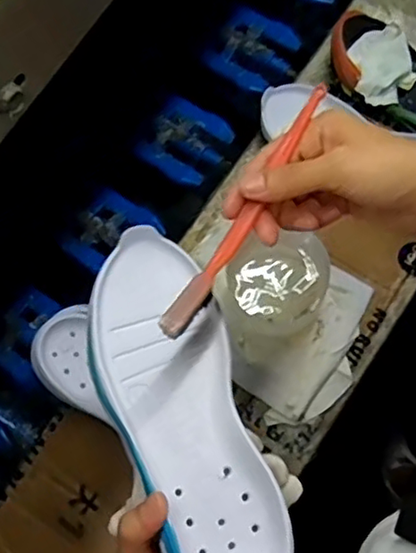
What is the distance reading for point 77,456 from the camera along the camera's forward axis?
609mm

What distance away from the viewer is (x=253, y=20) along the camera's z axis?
76.6 centimetres

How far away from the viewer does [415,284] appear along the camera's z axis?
62.7cm

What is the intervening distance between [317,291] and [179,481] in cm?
27.6

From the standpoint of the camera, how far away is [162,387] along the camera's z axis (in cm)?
39.6

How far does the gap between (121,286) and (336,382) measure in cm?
28.5

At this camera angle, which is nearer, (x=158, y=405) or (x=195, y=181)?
(x=158, y=405)

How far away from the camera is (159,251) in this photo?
41.2 cm

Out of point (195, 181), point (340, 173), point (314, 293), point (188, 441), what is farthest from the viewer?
point (195, 181)

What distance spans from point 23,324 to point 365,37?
1.585 feet

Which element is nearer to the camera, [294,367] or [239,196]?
[239,196]

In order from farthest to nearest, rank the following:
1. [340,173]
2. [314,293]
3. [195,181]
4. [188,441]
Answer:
1. [195,181]
2. [314,293]
3. [188,441]
4. [340,173]

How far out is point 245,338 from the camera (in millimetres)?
623

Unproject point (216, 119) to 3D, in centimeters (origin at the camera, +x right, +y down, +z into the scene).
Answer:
(1.1, -18.5, 73.6)

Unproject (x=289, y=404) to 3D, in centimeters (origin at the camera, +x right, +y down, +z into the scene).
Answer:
(8.0, 12.6, 59.2)

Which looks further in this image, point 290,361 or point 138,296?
point 290,361

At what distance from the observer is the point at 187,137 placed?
71.9 centimetres

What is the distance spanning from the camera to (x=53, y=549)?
0.585 metres

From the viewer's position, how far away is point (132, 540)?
333 mm

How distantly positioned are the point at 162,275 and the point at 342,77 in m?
0.375

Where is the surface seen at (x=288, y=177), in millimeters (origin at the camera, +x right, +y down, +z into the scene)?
(46, -55, 345)

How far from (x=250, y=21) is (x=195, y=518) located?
612 millimetres

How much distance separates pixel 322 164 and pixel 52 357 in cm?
32.3
